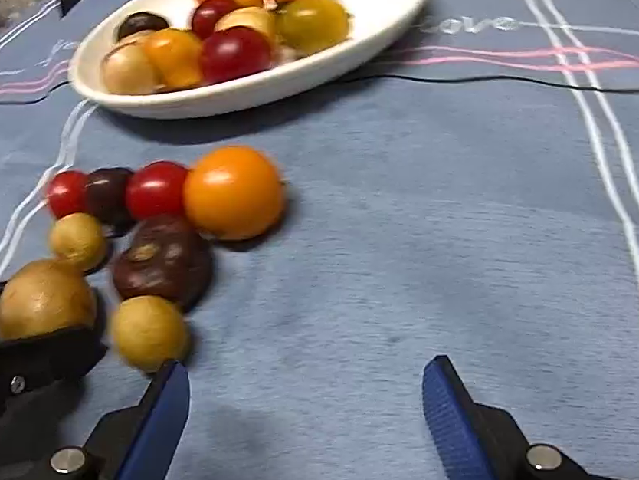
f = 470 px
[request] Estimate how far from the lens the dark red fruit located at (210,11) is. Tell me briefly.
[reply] It's roughly 27.2cm from the lens.
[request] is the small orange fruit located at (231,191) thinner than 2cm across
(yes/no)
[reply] no
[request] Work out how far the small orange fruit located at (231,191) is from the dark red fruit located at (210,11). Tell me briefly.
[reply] approx 16.8cm
